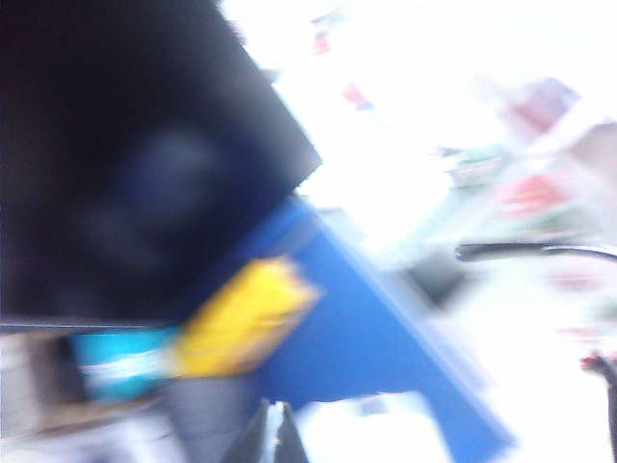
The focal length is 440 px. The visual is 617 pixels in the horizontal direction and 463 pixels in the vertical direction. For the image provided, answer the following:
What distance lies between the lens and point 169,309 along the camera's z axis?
2.018ft

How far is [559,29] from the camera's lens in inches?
106.19

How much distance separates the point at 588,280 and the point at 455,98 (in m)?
1.336

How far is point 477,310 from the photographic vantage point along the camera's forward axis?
232.6 cm

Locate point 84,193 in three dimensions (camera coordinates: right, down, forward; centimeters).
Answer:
(-19.4, -3.3, 36.7)

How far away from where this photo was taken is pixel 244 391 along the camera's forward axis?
2.857 ft

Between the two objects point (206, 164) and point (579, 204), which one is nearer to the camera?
point (206, 164)

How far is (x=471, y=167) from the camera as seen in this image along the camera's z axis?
269.4cm

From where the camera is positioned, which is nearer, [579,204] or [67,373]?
[67,373]

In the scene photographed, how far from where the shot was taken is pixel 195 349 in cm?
82.4

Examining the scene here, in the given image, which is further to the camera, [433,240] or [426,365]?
[433,240]

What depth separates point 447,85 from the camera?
111.88 inches

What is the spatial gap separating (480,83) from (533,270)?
1.240m

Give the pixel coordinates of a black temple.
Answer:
(540, 251)

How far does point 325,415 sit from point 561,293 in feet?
6.466

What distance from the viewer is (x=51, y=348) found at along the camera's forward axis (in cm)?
64.5

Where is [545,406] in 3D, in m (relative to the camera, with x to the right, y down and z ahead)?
(1.063, 0.809, 2.048)

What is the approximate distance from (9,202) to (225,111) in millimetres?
191
